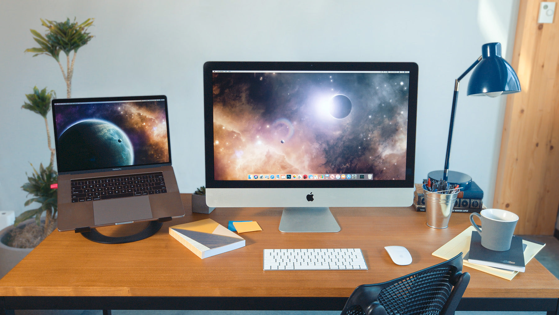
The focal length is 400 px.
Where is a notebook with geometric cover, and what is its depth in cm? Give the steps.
Pixel: (206, 238)
Opposite edges: (169, 231), (244, 244)
Apparent size = √((244 − 169)² + (244 − 231)²) = 76 px
True size ≈ 21.7 cm
Distance from the camera = focal length × true size ÷ apparent size = 400 × 21.7 ÷ 76 = 114.2 cm
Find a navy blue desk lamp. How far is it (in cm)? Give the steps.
Pixel: (479, 85)
Opposite edges: (445, 180), (500, 44)
Apparent size = √((500 − 445)² + (180 − 44)²) = 147 px
True size ≈ 44.8 cm
Distance from the camera = focal length × true size ÷ apparent size = 400 × 44.8 ÷ 147 = 121.9 cm
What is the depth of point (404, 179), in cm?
122.4
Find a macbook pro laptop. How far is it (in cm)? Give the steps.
Pixel: (114, 161)
Opposite edges: (102, 97), (124, 223)
Apparent size = √((124 − 102)² + (223 − 97)²) = 128 px
True size ≈ 38.4 cm
Distance from the camera = focal length × true size ÷ apparent size = 400 × 38.4 ÷ 128 = 120.0 cm
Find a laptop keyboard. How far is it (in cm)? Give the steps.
Pixel: (117, 186)
Opposite edges: (71, 191), (164, 182)
Apparent size = √((164 − 71)² + (191 − 182)²) = 93 px
True size ≈ 28.0 cm
Distance from the camera = focal length × true size ÷ apparent size = 400 × 28.0 ÷ 93 = 120.4 cm
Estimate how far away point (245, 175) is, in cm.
121.4
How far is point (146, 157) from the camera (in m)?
1.266
